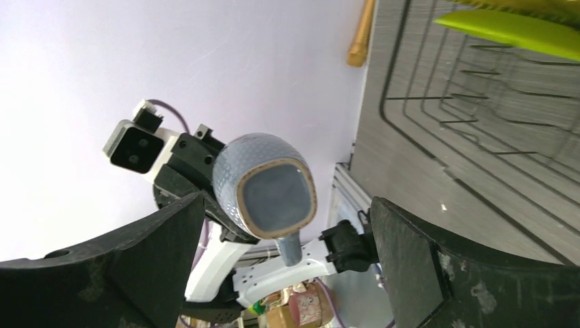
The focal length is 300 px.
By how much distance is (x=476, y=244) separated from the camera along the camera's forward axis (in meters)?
0.08

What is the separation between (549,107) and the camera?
321 mm

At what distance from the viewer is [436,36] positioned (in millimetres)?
474

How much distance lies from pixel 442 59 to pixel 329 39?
324 mm

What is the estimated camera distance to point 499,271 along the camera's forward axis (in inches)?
2.18

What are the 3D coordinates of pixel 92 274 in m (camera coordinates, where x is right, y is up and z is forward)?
(-0.044, -0.024, 0.064)

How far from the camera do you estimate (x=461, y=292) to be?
68 mm

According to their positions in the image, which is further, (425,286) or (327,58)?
(327,58)

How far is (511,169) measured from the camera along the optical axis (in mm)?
366

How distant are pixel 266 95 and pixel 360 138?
0.26m

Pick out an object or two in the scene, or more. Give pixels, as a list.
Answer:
- handle [290, 249]

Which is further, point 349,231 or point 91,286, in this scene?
point 349,231

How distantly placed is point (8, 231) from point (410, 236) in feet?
3.13

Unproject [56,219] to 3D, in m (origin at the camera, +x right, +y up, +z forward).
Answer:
(-0.583, -0.134, 0.724)

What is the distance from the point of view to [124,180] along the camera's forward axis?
729 mm

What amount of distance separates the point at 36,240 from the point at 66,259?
2.988 feet

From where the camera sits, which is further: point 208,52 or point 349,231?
point 208,52

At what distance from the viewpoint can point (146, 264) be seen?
8.8 centimetres
